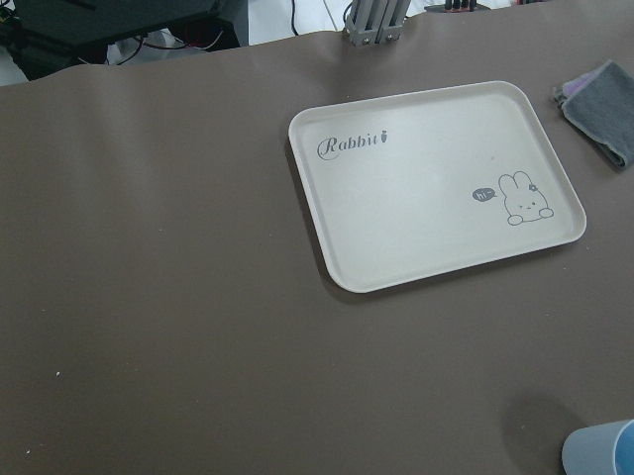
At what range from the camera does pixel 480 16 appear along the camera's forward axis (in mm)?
632

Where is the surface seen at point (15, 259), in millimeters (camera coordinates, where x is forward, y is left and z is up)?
(432, 285, -18)

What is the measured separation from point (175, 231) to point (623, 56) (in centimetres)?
64.7

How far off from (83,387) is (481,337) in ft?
1.234

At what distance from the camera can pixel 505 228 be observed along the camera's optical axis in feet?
1.682

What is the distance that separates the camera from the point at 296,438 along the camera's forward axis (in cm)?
40.8

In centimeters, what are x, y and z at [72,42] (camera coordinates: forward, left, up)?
(50.2, 26.8, 21.7)

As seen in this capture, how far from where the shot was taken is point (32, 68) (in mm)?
532

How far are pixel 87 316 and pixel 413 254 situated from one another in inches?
12.73

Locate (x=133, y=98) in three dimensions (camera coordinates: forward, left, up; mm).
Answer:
(513, 205, 158)

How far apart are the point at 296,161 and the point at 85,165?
21.9 centimetres

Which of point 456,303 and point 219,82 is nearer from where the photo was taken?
point 456,303

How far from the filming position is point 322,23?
72.9 cm

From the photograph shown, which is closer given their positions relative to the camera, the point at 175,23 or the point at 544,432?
the point at 544,432

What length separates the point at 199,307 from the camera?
43.9 cm

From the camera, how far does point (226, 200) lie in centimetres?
48.3

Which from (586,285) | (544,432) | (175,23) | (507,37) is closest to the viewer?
(544,432)

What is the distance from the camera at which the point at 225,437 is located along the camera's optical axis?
400 mm

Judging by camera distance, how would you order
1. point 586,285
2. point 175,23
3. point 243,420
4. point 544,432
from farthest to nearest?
point 175,23 > point 586,285 > point 544,432 > point 243,420

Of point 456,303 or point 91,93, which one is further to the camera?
point 91,93

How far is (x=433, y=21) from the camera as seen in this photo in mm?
617

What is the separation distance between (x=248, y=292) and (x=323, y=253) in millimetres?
84

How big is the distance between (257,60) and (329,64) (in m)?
0.088
